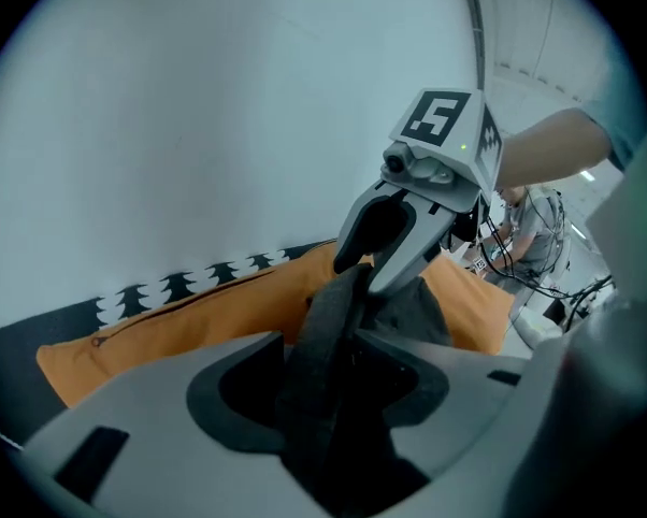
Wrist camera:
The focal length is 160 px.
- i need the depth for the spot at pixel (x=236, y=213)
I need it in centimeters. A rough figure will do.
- 21 centimeters.
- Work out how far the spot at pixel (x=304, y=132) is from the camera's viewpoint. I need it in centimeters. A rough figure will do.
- 21 centimeters.
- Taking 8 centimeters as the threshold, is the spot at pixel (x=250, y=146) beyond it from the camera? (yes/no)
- Yes.
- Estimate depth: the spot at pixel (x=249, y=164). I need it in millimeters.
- 185 millimeters.
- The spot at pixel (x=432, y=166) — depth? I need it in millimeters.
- 110 millimeters.
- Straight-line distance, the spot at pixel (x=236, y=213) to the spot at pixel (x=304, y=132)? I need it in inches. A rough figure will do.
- 6 inches.
